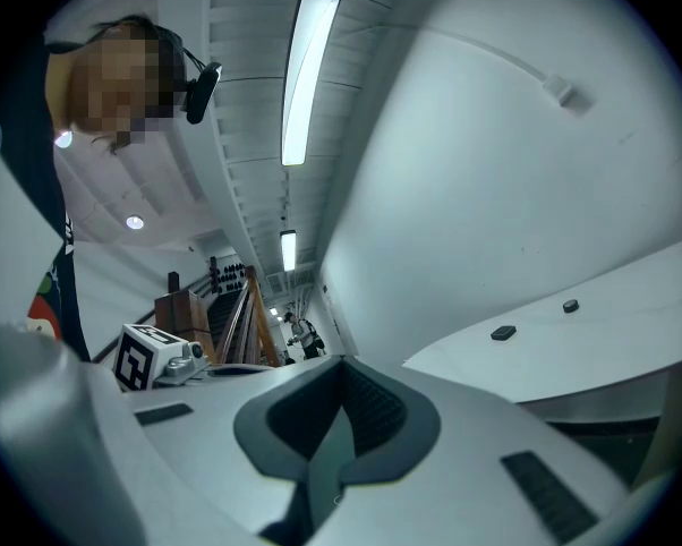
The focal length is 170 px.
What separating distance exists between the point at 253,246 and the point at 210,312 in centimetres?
219.1

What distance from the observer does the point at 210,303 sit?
3.529m

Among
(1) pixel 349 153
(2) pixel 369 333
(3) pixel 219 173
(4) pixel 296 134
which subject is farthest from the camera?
(2) pixel 369 333

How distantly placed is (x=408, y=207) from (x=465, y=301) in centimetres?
67.1

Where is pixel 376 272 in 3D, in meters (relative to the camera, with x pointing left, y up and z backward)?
(-0.339, 0.005, -1.588)

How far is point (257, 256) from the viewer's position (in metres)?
2.900

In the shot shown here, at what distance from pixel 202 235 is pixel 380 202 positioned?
5736mm

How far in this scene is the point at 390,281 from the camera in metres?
1.434

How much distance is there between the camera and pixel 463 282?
2.610ft

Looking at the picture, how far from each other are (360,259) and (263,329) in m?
1.774

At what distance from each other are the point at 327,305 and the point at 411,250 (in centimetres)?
280.0

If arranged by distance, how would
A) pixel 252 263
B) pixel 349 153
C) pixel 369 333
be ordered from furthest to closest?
pixel 252 263 → pixel 369 333 → pixel 349 153

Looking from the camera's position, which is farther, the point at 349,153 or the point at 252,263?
the point at 252,263

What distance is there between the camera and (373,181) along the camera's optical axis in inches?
49.56

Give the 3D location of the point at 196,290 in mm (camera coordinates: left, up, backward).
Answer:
(3119, -383, -3019)

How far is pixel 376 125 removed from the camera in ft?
3.279

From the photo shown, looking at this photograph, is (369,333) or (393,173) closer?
(393,173)

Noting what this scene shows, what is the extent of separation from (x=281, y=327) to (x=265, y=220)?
12.196ft

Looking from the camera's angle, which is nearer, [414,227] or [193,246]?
[414,227]

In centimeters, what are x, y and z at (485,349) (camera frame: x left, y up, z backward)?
(-45.9, -24.5, -41.5)

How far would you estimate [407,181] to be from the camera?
3.141ft

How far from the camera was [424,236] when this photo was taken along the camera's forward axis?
0.972 meters

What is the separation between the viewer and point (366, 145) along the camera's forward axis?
3.877ft
